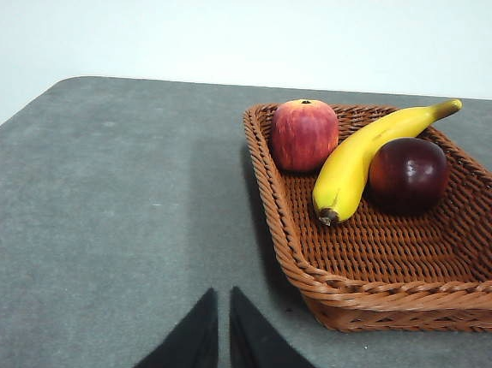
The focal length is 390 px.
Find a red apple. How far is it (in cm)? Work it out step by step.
Pixel: (304, 126)
Endpoints: (304, 99), (304, 171)
Size in the image = 171 - 99 = 72 px
Actual size ≈ 7.1 cm
Distance = focal length × actual size / size in the image = 390 × 7.1 / 72 = 38.5 cm
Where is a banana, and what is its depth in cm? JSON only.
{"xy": [339, 188], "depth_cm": 32.0}
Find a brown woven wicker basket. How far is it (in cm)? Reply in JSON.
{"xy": [375, 271], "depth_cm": 29.5}
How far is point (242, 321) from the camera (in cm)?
9.7
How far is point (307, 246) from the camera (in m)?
0.313
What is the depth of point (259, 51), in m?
0.674
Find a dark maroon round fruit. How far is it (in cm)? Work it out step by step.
Pixel: (409, 171)
Endpoints: (408, 138), (408, 214)
Size in the image = 214 - 138 = 76 px
Actual size ≈ 6.6 cm
Distance = focal length × actual size / size in the image = 390 × 6.6 / 76 = 33.9 cm
